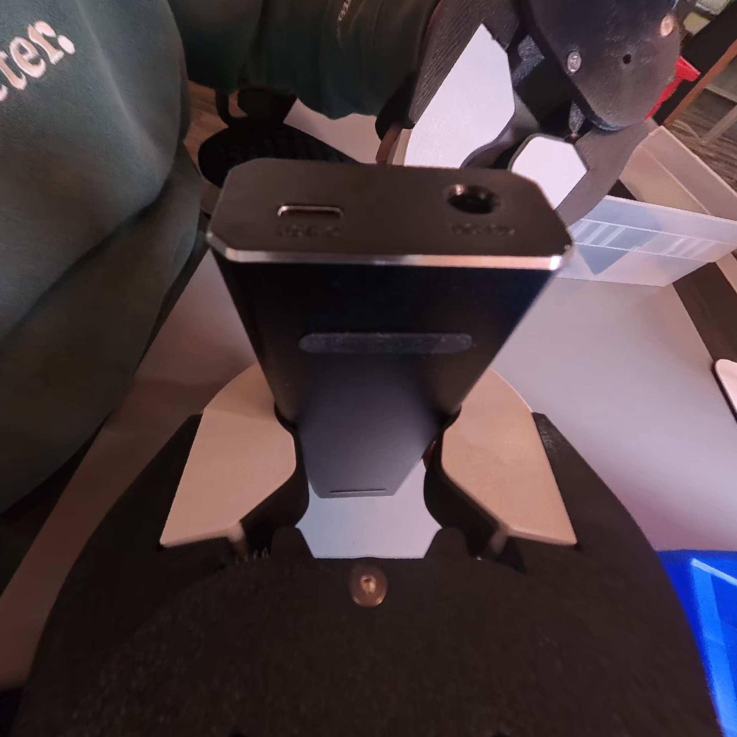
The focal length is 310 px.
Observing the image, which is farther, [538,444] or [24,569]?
[24,569]

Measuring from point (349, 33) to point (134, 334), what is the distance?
0.848 ft

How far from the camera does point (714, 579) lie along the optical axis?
0.17 metres

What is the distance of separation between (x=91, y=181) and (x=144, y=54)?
9.7 centimetres

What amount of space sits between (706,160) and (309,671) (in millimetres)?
6007

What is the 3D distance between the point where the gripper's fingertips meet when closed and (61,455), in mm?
158

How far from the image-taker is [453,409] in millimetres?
83

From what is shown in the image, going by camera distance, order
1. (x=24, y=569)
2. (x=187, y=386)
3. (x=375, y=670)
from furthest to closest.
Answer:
(x=187, y=386), (x=24, y=569), (x=375, y=670)

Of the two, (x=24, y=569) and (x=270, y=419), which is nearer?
(x=270, y=419)

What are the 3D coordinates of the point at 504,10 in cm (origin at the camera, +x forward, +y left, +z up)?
(10.2, -4.5, 11.9)

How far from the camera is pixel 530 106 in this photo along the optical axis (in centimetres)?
12.6

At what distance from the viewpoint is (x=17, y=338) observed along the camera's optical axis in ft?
0.46

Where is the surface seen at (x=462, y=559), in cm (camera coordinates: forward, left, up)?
(5.3, -1.6, -3.3)

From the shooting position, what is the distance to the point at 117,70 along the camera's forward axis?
17.6 centimetres

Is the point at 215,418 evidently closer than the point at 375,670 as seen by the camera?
No

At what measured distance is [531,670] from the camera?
0.135 feet

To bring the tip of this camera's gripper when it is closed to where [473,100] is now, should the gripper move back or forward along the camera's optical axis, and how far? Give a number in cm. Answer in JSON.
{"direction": "back", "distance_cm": 3.8}

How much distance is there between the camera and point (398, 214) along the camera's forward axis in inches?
1.74

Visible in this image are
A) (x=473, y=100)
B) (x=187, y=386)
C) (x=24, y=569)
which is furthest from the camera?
(x=187, y=386)

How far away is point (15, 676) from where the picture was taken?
126 mm

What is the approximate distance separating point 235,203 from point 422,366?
4.2cm

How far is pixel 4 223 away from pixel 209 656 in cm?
19.1

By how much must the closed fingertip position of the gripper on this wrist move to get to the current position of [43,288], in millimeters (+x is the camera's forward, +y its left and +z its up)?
(4, 155, 30)

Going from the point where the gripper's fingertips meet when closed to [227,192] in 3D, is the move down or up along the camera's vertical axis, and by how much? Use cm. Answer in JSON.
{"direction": "up", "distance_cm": 1.7}

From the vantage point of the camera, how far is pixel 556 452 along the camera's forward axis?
0.254 feet

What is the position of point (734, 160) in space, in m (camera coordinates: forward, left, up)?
(3.852, -4.560, 2.590)

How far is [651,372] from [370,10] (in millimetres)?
403
